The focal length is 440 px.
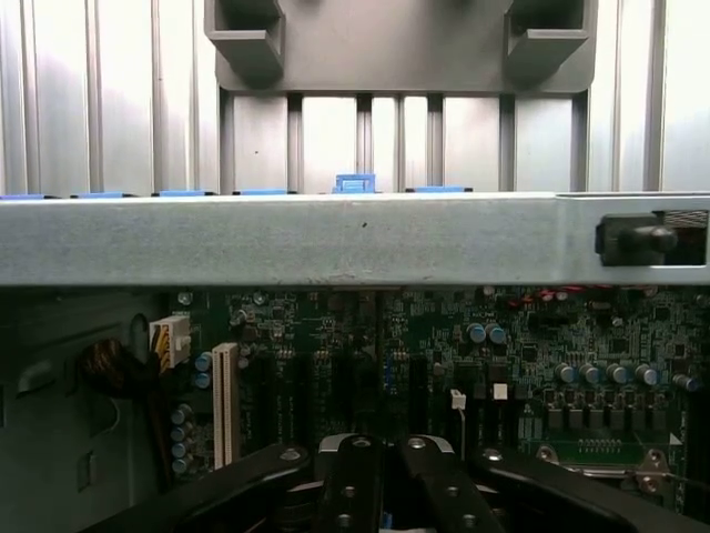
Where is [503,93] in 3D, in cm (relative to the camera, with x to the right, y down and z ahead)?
(8.2, -9.8, 23.9)

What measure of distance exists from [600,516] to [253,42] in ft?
0.732

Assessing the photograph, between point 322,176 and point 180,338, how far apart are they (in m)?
0.116

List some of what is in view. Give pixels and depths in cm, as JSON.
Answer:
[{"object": "motherboard", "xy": [467, 366], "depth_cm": 22.7}]

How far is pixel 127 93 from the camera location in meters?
0.251

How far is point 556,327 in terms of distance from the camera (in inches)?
8.82

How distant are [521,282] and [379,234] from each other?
0.027 meters

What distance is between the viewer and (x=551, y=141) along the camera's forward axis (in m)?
0.239

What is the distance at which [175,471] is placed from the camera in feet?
0.776

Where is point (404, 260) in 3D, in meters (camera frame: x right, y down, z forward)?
(0.009, -0.002, 0.080)

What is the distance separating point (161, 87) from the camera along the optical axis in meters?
0.250

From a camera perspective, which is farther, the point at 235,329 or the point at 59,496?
the point at 235,329

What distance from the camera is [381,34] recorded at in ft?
0.782

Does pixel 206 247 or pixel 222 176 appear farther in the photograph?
pixel 222 176

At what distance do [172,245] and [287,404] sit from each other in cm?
17.2

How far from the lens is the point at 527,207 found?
7.9 cm

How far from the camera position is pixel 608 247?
0.078m

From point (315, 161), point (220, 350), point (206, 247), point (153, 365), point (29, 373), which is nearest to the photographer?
point (206, 247)
